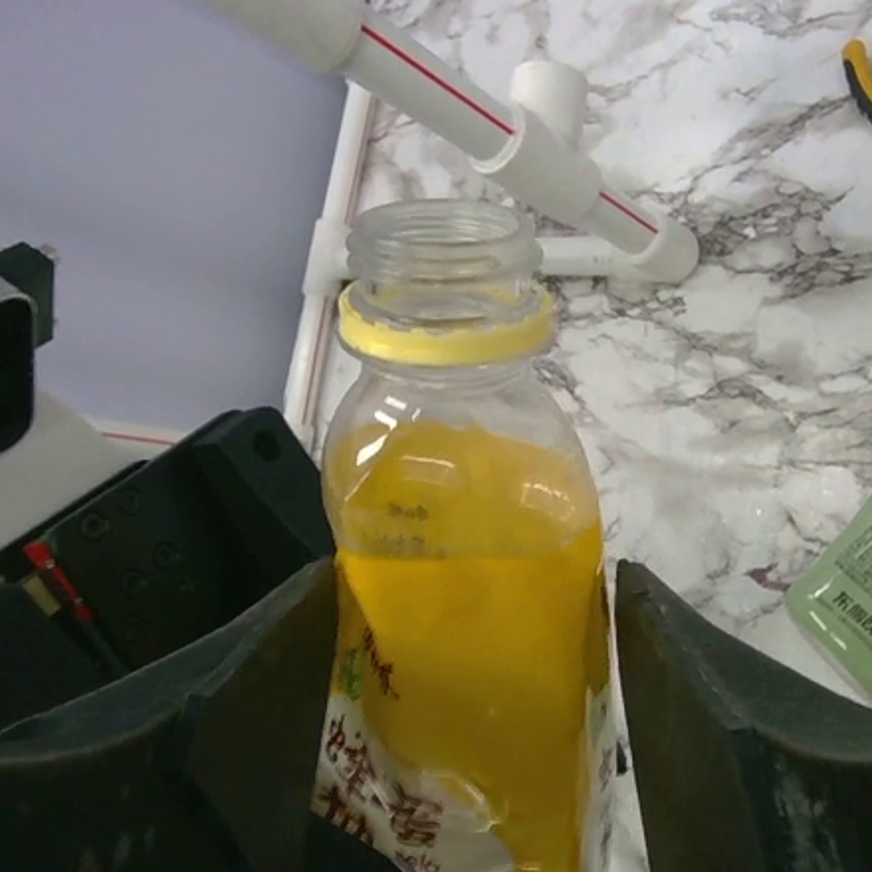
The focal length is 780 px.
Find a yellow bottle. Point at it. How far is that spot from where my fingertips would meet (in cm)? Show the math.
Where the fingertips would meet: at (480, 583), depth ≈ 14.9 cm
Yellow bottle: at (468, 752), depth ≈ 12.7 cm
Ahead = object depth − fingertip depth = 12.7 − 14.9 = -2.2 cm
Right of the fingertips ≈ -0.1 cm
Down from the fingertips ≈ 2.5 cm
Distance = √(ahead² + right² + down²) = √((-2.2)² + (-0.1)² + 2.5²) = 3.3 cm
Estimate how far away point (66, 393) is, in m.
0.662
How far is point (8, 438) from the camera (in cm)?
16.0
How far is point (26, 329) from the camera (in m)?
0.147
